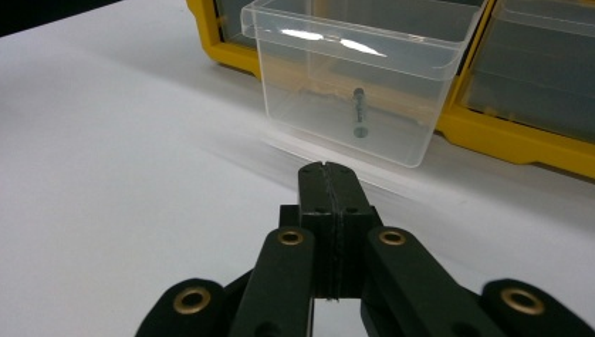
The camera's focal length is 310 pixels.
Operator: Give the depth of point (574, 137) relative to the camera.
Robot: 20.4 cm.
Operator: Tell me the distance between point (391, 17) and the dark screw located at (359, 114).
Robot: 9.5 cm.
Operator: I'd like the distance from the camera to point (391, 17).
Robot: 22.4 cm.
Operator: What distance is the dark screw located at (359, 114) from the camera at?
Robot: 18.0 cm.
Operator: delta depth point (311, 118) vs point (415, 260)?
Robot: 14.3 cm.
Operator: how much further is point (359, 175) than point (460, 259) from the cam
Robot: 4.9 cm.
